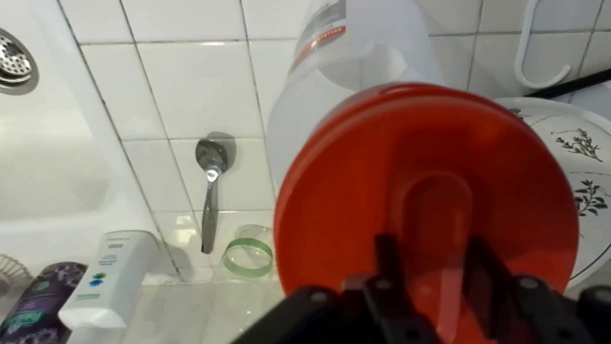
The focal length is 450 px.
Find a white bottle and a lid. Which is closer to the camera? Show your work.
White bottle: pixel (96, 311), depth ≈ 51.7 cm
Lid: pixel (421, 167), depth ≈ 15.0 cm
Compare the depths: 15.0 < 51.7
Closer: lid
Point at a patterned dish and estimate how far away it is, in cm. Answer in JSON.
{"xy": [594, 151], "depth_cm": 46.9}
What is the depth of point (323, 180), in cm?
15.0
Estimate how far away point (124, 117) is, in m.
0.500
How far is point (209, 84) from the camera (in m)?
0.471
